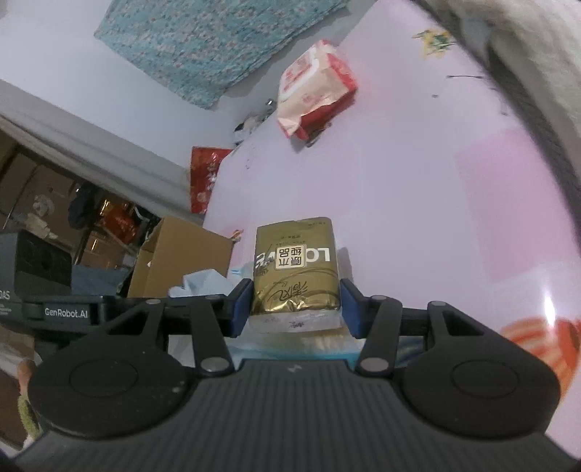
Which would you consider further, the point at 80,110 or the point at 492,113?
the point at 80,110

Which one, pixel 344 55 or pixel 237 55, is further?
pixel 237 55

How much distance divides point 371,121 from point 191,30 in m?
1.575

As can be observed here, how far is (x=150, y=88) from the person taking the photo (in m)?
1.519

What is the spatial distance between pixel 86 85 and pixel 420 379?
1.979m

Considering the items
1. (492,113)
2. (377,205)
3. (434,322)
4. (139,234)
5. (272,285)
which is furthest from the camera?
(139,234)

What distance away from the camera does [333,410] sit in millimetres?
43

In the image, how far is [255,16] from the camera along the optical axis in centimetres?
117.2

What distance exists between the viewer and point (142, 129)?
1.394 metres

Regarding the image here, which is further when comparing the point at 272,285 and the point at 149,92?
the point at 149,92

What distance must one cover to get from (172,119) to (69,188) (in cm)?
182.8

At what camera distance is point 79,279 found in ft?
6.689

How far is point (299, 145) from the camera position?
38.7 centimetres

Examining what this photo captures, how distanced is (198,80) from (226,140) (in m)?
0.482

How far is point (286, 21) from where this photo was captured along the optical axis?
3.934ft

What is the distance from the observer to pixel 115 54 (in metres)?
1.332

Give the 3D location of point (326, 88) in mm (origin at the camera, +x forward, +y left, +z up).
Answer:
(307, -39, 166)

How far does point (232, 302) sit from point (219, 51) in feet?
5.622

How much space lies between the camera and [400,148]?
23.0 centimetres

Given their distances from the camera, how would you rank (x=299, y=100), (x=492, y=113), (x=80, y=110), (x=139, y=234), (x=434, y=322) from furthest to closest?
(x=139, y=234), (x=80, y=110), (x=299, y=100), (x=492, y=113), (x=434, y=322)

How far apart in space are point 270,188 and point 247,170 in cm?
13.7

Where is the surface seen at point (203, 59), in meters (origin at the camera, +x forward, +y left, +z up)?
(1.404, 0.580, 1.024)

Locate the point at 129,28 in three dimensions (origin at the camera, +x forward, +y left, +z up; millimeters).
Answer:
(1154, 1077, 1257)
